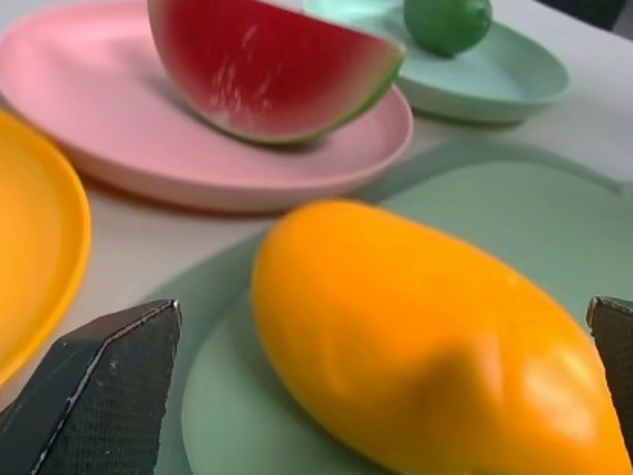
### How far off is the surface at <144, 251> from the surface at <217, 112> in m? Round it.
The surface at <217, 112> and the surface at <144, 251> sit about 0.10 m from each other.

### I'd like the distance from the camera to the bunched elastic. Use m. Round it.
I'd need a view that shows the bunched elastic, and this one doesn't.

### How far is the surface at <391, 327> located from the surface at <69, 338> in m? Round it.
A straight line from the surface at <391, 327> to the surface at <69, 338> would be 0.08 m long.

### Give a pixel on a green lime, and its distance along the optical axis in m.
<447, 14>, 0.41 m

